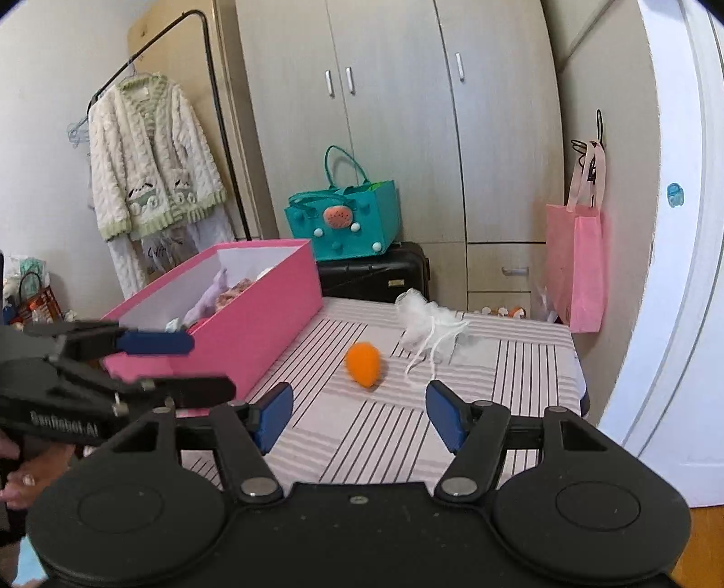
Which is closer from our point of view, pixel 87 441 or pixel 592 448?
pixel 592 448

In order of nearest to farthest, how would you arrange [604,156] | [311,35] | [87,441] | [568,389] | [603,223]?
[87,441]
[568,389]
[604,156]
[603,223]
[311,35]

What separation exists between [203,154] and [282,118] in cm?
38.9

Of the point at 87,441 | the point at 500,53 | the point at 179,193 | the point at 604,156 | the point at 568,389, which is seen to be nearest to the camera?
the point at 87,441

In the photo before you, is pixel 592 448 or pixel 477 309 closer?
pixel 592 448

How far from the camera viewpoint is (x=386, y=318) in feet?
1.586

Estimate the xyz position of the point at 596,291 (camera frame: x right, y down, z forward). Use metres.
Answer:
(0.508, -0.013, 0.608)

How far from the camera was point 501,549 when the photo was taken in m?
0.037

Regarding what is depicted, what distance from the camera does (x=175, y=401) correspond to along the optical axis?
13.9 centimetres

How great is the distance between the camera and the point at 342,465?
10.68 inches

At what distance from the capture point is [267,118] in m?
1.095

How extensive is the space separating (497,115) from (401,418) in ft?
3.224

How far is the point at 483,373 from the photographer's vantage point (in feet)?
1.153

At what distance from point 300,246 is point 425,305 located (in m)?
0.218

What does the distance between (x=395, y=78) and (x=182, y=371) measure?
1.040m

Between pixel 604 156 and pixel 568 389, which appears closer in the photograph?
pixel 568 389

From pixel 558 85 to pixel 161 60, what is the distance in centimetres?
173.2

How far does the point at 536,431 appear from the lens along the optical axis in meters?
0.081

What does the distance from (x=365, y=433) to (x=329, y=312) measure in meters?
0.246

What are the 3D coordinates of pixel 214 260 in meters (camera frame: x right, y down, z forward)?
(-0.263, -0.062, 0.568)

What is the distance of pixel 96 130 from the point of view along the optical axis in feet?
2.765

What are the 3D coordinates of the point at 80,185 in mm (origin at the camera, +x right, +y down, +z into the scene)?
(-1439, -589, 1232)

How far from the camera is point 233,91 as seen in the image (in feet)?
3.900
